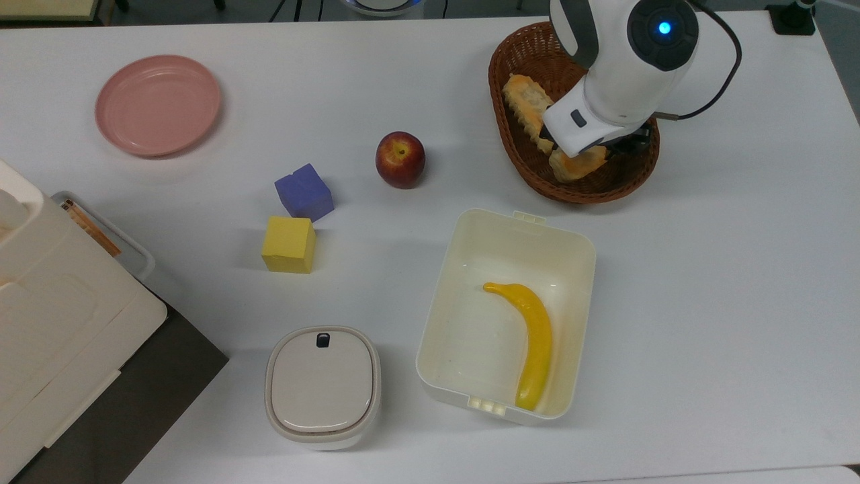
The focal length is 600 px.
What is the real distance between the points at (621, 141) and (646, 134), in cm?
5.7
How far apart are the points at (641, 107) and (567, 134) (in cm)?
9.4
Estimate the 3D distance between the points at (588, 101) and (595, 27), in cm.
9.9
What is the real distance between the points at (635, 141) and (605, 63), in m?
0.231
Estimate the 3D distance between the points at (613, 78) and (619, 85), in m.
0.009
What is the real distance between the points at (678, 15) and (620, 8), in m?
0.053
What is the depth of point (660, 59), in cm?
55.8
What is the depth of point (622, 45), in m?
0.566
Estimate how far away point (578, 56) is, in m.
0.643
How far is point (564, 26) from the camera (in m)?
0.632
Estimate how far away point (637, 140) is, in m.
0.805
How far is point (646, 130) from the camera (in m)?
0.798
